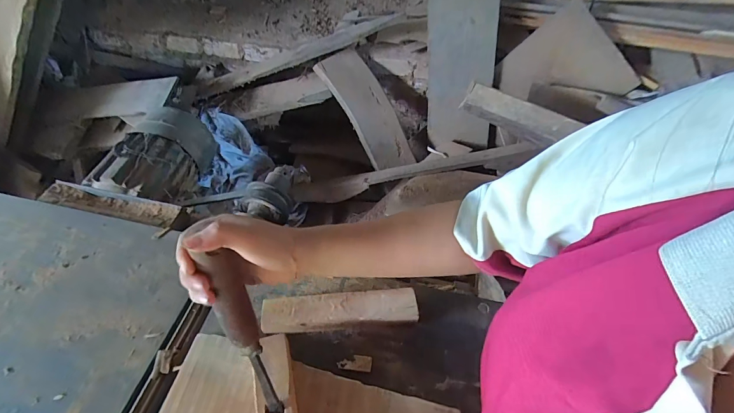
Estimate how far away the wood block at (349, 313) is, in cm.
51.1
